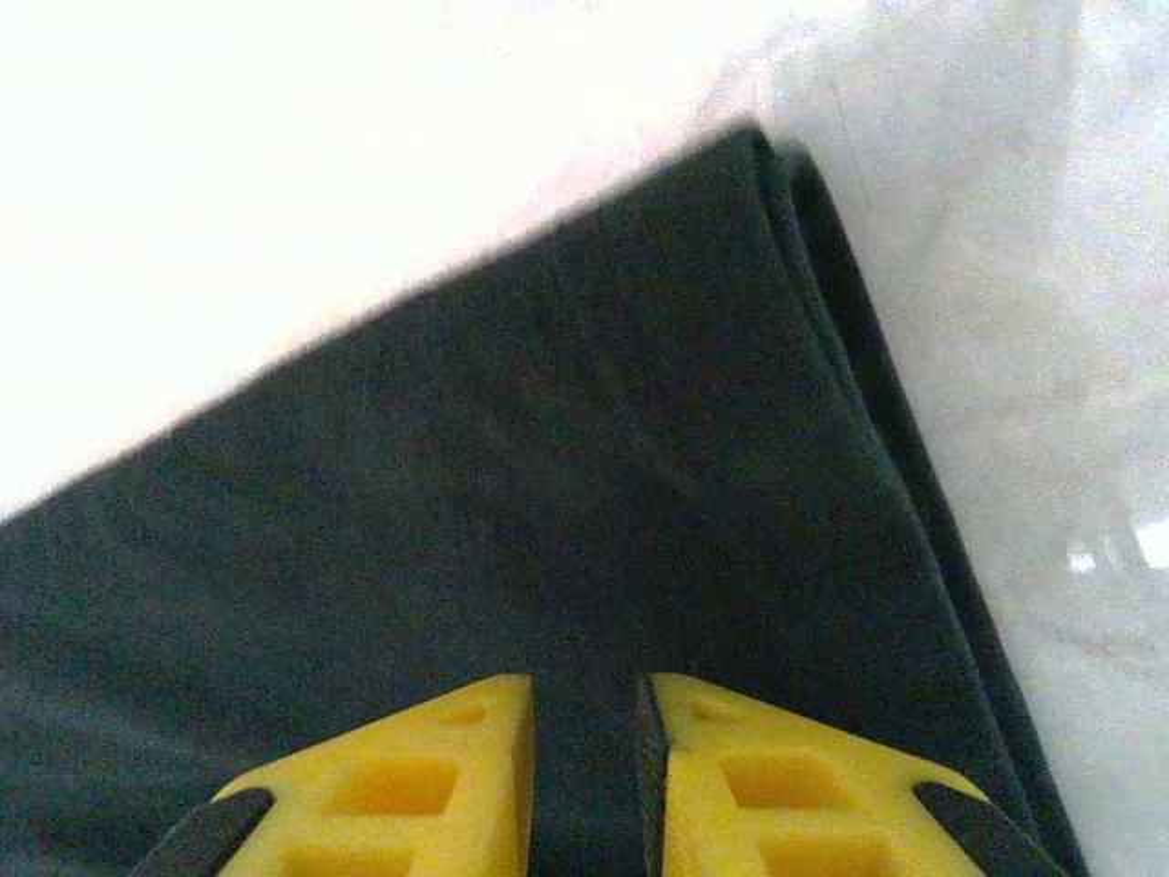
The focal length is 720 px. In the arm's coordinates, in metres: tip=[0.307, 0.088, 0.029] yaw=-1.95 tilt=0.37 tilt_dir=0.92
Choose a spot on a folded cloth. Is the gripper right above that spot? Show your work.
Folded cloth: at (548, 494)
Where the gripper would land: (618, 652)
Error right in the image ≈ -0.011 m
Error up in the image ≈ 0.022 m
Image right, in the arm's axes = (cos(yaw), sin(yaw)) = (cos(-1.95), sin(-1.95)) = (-0.370, -0.929)
Image up, in the arm's axes = (-sin(yaw), cos(yaw)) = (0.929, -0.370)
Move = error right * image right + error up * image up = -0.011 * (-0.370, -0.929) + 0.022 * (0.929, -0.370) = (0.025, 0.002) m
Goal = tip + move = (0.307, 0.088) + (0.025, 0.002) = (0.332, 0.090) m
Distance to move = sqrt(0.025^2 + 0.002^2) = 0.025 m
Lined up (within 0.02 m)? 0.025 >= 0.02, so no
